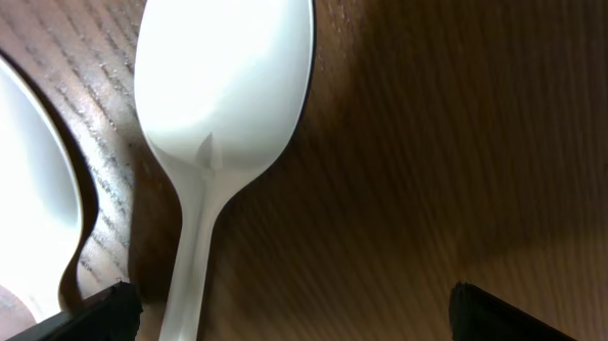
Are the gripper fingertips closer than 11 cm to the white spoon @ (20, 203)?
yes
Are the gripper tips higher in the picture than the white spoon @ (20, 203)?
no
